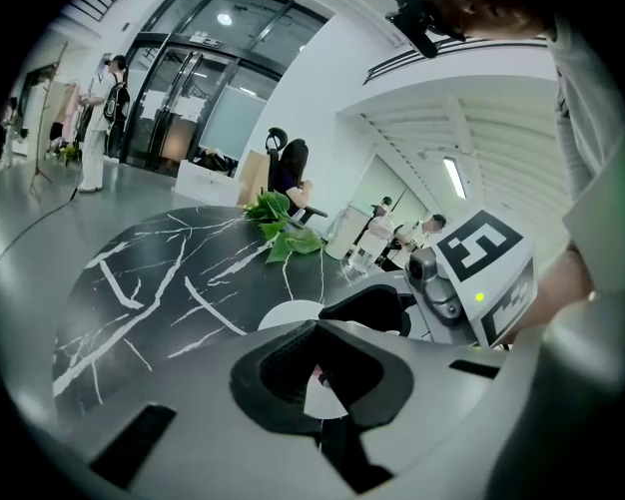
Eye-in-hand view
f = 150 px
> Which object lies further away from the lens, point (183, 173) or point (439, 173)? Tell me briefly.
point (439, 173)
> What's the camera depth reading for point (435, 256)? Tell me briefly.
Roughly 0.11 metres.
> distance camera point (252, 163)
Answer in a sentence.
That's 2.34 metres.
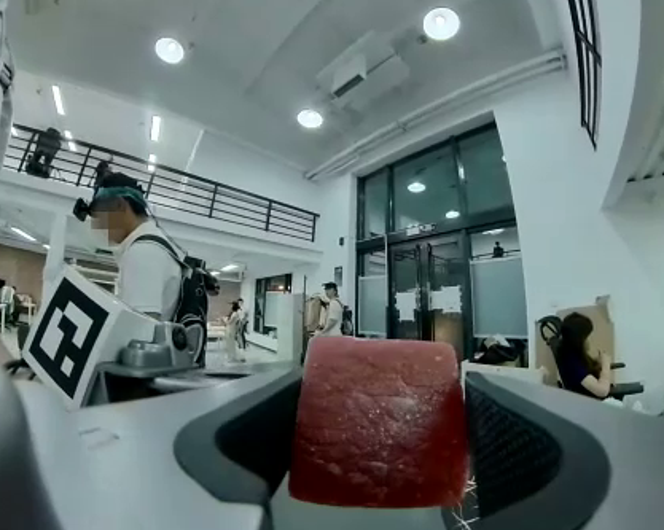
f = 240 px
> Which object lies further away from the lens, point (596, 268) or point (473, 67)? Tell me briefly.
point (473, 67)
> What's the camera depth reading for point (379, 266)? Tell me briefly.
Roughly 5.15 metres.
> distance camera point (476, 74)
Answer in a sentence.
That's 3.09 metres.
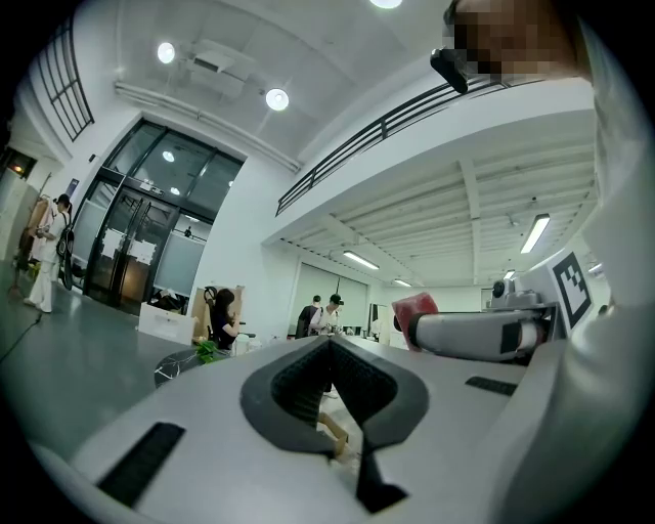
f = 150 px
> Which object lies further away from the lens, point (384, 252) or point (310, 179)? Tell me briefly.
point (384, 252)
> What's the camera depth reading for point (377, 241)? Tell me briefly.
Roughly 3.10 metres.
> distance camera point (425, 211)
Answer in a sentence.
That's 1.91 metres.
